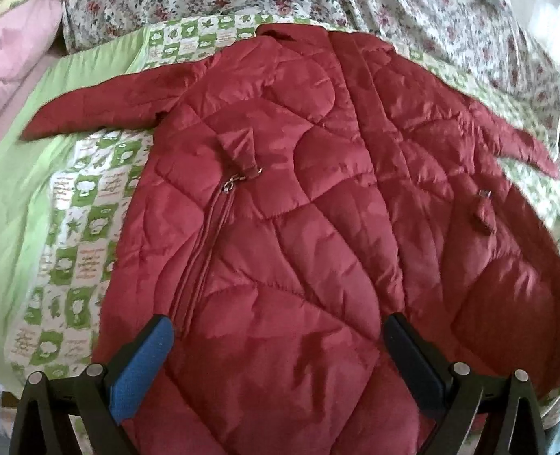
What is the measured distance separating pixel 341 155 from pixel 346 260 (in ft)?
0.372

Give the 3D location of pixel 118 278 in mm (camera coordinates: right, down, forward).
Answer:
(-106, 32, 138)

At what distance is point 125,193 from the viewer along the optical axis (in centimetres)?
23.4

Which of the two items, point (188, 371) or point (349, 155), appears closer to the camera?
point (188, 371)

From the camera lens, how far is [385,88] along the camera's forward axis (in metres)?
0.295

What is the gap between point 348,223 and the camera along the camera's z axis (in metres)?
0.209

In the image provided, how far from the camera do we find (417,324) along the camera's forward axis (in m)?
0.174

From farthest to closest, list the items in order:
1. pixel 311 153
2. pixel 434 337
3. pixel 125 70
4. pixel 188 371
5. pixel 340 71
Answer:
pixel 125 70
pixel 340 71
pixel 311 153
pixel 434 337
pixel 188 371

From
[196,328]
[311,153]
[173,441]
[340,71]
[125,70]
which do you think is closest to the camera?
[173,441]

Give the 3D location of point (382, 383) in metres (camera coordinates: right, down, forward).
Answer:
(0.076, 0.112, 0.145)

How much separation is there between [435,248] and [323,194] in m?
0.120

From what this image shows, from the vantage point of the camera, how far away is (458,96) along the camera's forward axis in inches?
11.47

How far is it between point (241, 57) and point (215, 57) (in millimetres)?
34

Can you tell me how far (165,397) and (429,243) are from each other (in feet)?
0.798

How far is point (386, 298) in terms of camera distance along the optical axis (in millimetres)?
184

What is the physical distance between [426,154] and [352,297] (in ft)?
0.683

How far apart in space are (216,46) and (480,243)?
0.564m

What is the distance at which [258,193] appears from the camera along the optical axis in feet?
0.688

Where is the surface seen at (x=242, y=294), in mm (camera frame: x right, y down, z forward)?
(-26, 46, 167)

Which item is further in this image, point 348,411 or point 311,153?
point 311,153

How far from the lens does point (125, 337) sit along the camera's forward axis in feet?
0.390

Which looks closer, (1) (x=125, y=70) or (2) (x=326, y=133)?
(2) (x=326, y=133)

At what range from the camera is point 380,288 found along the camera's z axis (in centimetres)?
18.7
